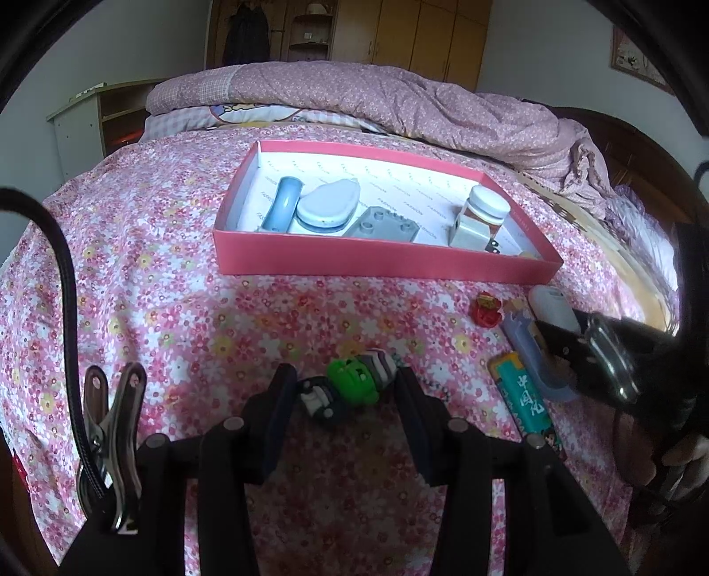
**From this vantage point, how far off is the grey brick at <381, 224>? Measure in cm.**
20.4 cm.

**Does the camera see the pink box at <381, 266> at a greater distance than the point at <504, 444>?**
Yes.

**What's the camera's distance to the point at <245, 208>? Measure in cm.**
20.1 cm.

